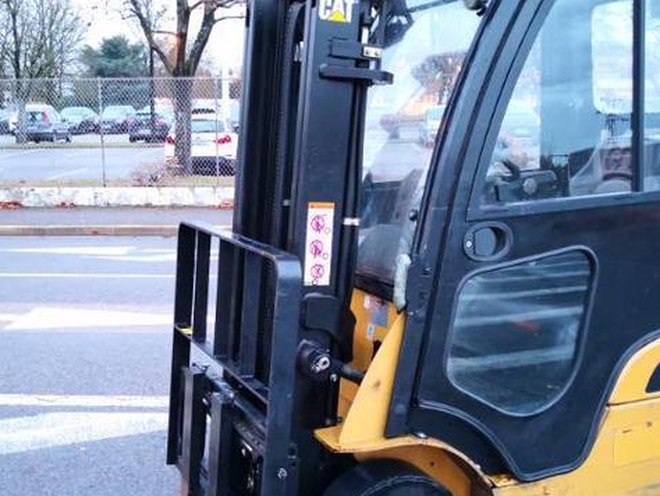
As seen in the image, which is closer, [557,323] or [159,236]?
[557,323]

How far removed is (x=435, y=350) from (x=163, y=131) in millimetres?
17699

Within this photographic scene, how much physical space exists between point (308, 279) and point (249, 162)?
0.60 metres

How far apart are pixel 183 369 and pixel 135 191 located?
45.1 feet

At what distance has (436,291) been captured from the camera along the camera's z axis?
285 cm

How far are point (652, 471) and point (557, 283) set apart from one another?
0.93 meters

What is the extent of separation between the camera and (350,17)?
2.79m

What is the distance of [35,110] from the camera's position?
69.4ft

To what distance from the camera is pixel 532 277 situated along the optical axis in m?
3.08

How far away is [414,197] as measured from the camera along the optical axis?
10.1ft

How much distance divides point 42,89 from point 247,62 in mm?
17227

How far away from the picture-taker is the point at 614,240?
318 centimetres

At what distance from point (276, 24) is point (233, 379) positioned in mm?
1391

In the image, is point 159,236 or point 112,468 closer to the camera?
point 112,468

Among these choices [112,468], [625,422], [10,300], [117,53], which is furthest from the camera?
[117,53]

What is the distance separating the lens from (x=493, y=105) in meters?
2.84

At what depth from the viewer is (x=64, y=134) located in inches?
953

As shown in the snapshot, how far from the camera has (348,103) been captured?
9.46ft

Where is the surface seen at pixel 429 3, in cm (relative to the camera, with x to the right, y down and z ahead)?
(37, -92, 331)

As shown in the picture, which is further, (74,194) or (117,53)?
(117,53)

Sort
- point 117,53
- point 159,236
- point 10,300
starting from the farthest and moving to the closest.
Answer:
1. point 117,53
2. point 159,236
3. point 10,300

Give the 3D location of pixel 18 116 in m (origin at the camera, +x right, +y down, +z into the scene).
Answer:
(-7.27, -3.07, 19.78)

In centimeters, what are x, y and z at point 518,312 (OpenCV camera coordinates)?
(68, 24, 311)
